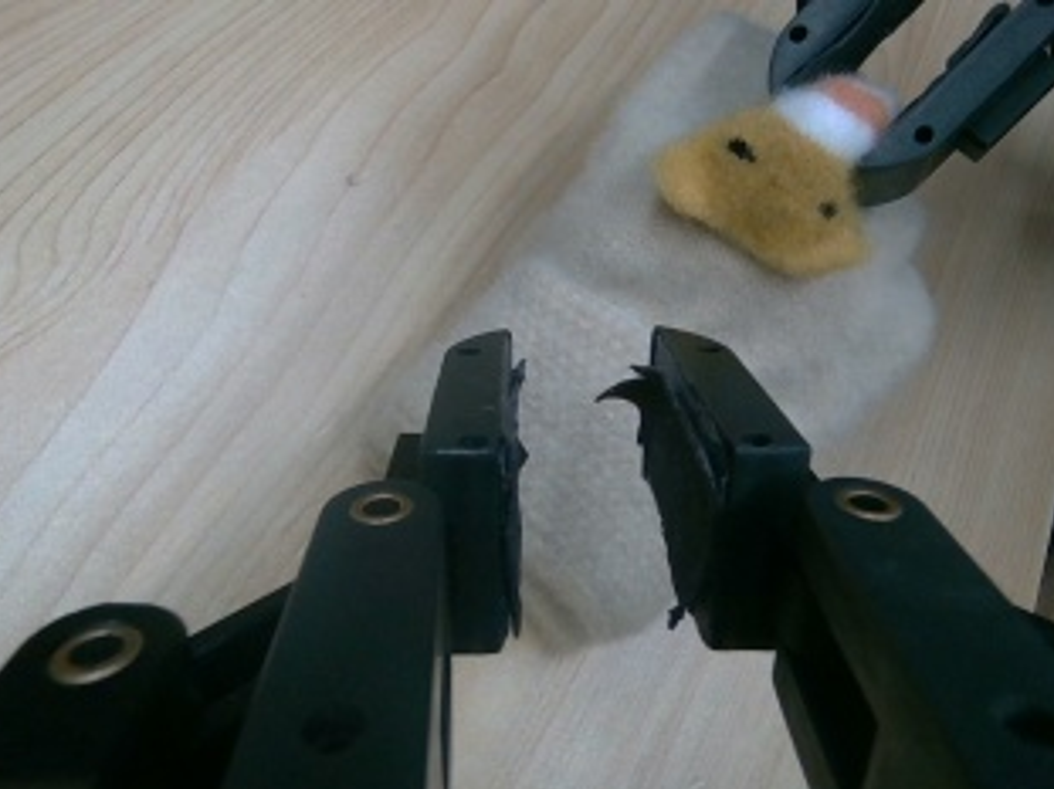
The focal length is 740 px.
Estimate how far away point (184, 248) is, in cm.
19.1
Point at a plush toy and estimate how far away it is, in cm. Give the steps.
Pixel: (754, 177)
Edge pixels: (760, 110), (828, 269)
Size in the image = √((828 - 760)² + (269 - 110)²) = 173 px
Actual size ≈ 3.2 cm
Distance = focal length × actual size / size in the image = 740 × 3.2 / 173 = 13.7 cm
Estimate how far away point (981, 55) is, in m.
0.118
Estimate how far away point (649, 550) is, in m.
0.166
